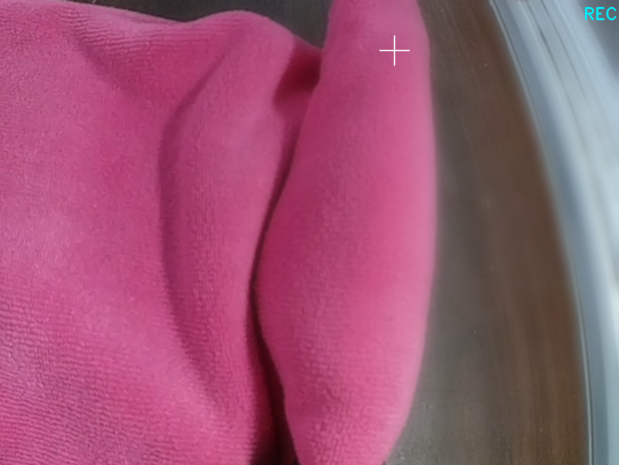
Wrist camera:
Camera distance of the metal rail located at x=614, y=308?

17.9 centimetres

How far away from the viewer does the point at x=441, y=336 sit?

13.1 centimetres

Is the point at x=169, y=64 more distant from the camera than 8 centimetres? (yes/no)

yes

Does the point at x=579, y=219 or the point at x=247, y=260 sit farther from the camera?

the point at x=579, y=219

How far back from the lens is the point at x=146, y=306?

8.7 centimetres

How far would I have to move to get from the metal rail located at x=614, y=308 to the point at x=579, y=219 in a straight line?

5.5 centimetres

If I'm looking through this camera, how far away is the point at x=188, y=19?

13.3 centimetres

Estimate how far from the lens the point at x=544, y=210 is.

17.5 centimetres

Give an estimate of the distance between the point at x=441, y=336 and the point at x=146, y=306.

9.5 centimetres

